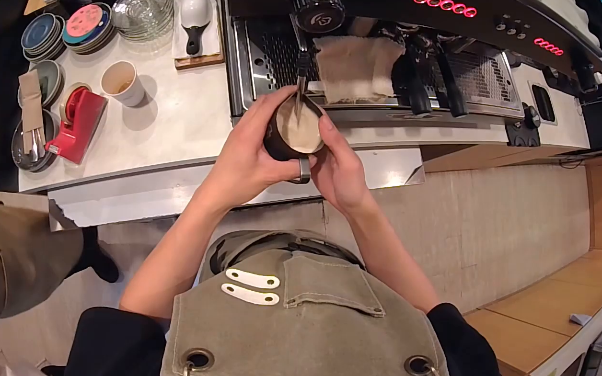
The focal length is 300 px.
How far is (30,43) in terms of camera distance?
0.436m

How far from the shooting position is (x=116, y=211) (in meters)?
0.595

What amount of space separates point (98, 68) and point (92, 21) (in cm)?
13.3

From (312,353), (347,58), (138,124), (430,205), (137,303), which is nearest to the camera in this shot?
(312,353)

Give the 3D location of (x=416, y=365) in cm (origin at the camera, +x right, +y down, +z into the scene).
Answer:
(10.7, 15.0, 21.0)

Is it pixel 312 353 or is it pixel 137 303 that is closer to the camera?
pixel 312 353

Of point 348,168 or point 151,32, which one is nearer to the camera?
point 348,168

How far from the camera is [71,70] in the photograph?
52.7 cm

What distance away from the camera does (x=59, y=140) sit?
1.458 ft

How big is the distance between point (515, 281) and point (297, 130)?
237.9cm

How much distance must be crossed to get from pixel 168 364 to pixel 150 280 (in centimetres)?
17.5

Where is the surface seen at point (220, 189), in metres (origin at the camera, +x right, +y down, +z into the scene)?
(-0.089, 0.001, 0.323)

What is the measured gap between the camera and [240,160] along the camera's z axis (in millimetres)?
317

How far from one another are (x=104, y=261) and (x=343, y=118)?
1440 millimetres

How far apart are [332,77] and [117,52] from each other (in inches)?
20.03

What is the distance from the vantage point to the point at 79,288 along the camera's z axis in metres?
1.184

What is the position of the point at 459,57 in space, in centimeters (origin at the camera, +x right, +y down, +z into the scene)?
(37.6, -30.8, 56.6)

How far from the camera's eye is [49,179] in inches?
19.42

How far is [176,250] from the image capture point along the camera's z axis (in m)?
0.327

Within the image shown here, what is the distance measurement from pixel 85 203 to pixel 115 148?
0.181 metres

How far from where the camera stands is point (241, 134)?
31.9 cm

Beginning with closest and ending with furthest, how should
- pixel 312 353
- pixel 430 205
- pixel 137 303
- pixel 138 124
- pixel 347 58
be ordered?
pixel 312 353 → pixel 137 303 → pixel 347 58 → pixel 138 124 → pixel 430 205
